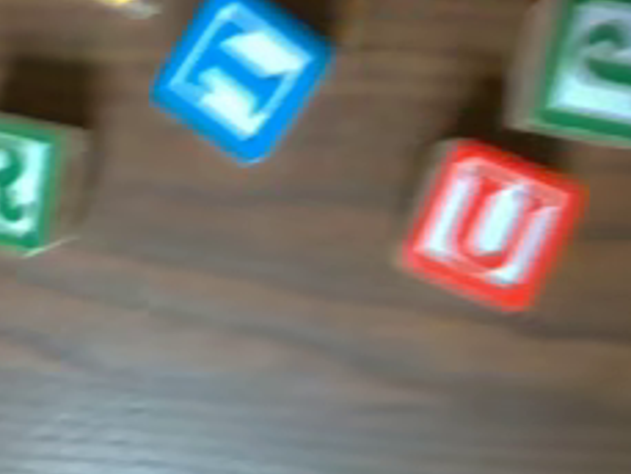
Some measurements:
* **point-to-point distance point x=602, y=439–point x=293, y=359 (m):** 0.083
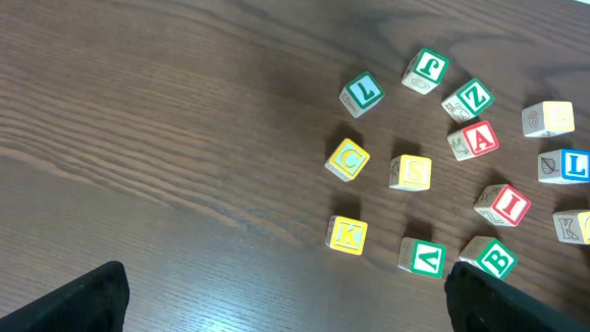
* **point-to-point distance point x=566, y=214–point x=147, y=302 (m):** 0.424
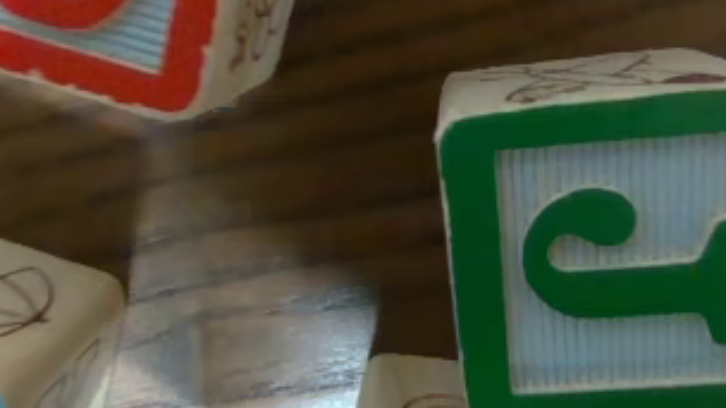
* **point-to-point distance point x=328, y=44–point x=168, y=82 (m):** 0.031
